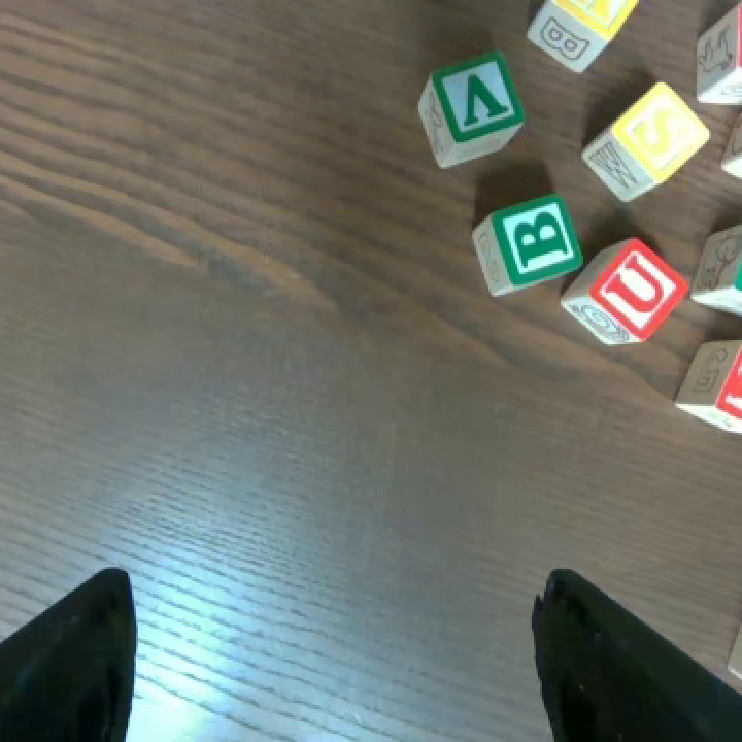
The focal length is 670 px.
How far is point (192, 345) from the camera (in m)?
0.28
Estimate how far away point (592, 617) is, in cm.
7.7
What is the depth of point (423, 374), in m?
0.29
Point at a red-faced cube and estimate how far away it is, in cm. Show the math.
Location: (625, 295)
Endpoints: (594, 330), (658, 255)
Size in the image = √((658 − 594)² + (330 − 255)²) = 99 px
True size ≈ 3.7 cm
Distance = focal length × true size / size in the image = 670 × 3.7 / 99 = 25.0 cm
